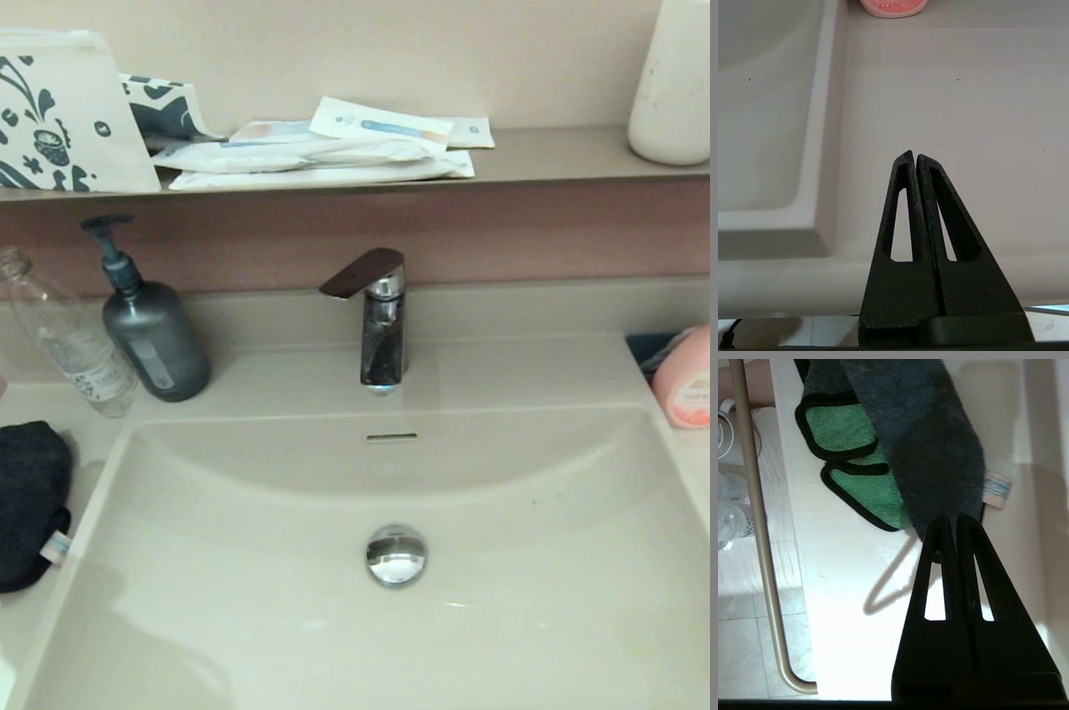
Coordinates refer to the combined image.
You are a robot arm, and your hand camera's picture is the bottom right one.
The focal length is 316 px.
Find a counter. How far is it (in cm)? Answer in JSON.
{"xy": [847, 578], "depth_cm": 29.2}
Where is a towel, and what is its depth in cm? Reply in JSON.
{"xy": [925, 432], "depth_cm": 23.8}
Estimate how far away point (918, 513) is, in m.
0.245
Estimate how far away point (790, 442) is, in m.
0.279
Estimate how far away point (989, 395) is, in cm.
27.8
